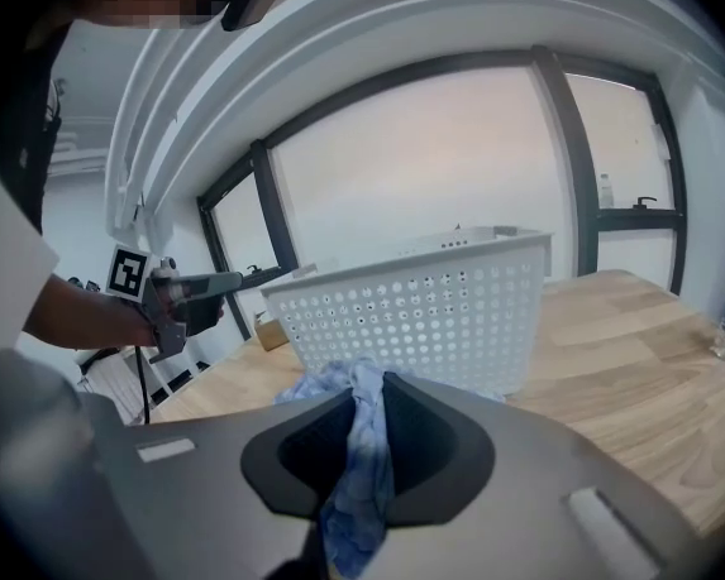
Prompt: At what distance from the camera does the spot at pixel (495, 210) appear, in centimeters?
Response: Its depth is about 74.2 cm.

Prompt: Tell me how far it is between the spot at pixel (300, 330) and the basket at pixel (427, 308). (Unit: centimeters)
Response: Looks like 15.6 cm.

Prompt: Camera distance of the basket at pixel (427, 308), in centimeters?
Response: 18.1 cm from the camera.

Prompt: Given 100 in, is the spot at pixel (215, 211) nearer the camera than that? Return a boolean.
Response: true

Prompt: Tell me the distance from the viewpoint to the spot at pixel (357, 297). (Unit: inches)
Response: It's roughly 7.7 in from the lens.

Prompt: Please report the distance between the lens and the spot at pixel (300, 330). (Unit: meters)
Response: The spot at pixel (300, 330) sits about 0.235 m away.

